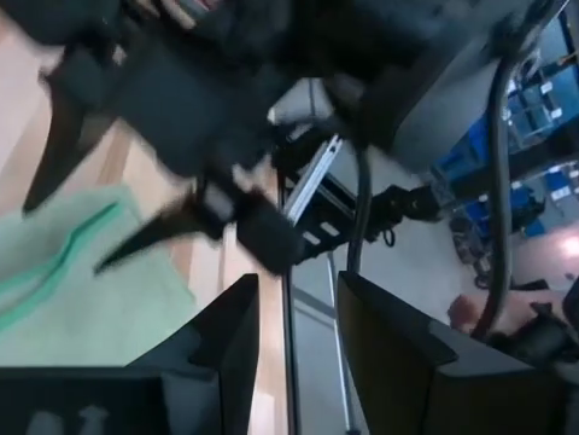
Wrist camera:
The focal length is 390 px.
[INFO] the spot at pixel (444, 123) camera depth: 159 mm
[INFO] the spot at pixel (333, 51) distance from lens: 169 mm
[INFO] the spot at pixel (381, 268) camera distance: 2980 mm
[INFO] camera depth of the spot at pixel (479, 32): 137 mm
[INFO] closer to viewer the spot at pixel (27, 76) vs the spot at pixel (396, 406): The spot at pixel (396, 406)
[INFO] the spot at pixel (209, 195) depth value: 197 mm
[INFO] spatial distance the spot at pixel (381, 268) to the spot at pixel (479, 32): 2943 mm
[INFO] straight-line distance the spot at pixel (209, 195) to the spot at pixel (27, 76): 245 mm
